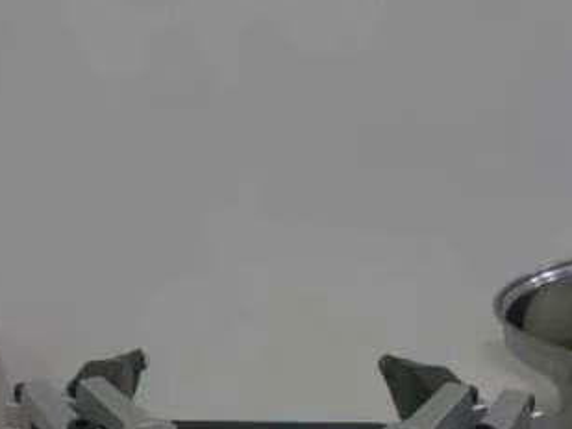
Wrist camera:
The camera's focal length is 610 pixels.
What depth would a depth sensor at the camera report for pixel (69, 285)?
69.7 centimeters

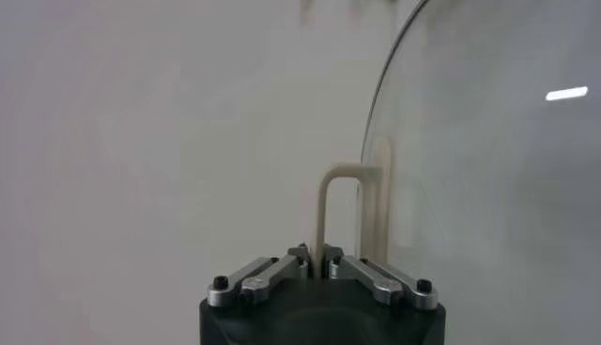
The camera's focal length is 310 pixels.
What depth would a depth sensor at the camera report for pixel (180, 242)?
63.9 centimeters

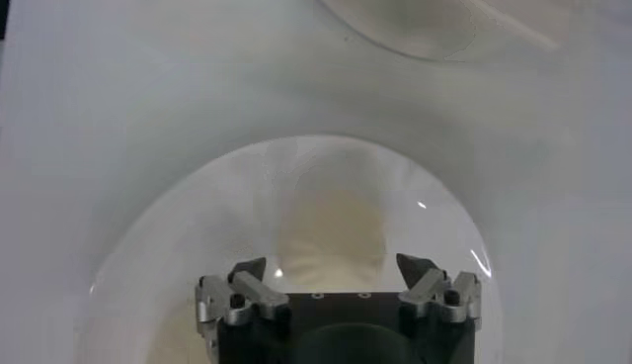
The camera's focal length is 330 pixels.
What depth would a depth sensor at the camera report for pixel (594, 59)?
32.8 centimeters

